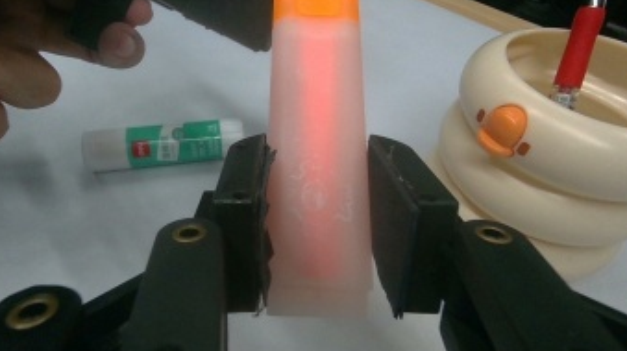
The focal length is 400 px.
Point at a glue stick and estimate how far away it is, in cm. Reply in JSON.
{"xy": [317, 191], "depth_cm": 8.2}
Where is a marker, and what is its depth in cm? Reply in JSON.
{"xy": [589, 17], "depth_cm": 19.0}
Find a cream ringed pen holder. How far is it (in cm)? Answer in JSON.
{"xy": [553, 170], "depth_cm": 15.6}
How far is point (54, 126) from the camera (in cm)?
28.0
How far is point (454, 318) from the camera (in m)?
0.071
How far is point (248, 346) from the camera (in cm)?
18.1
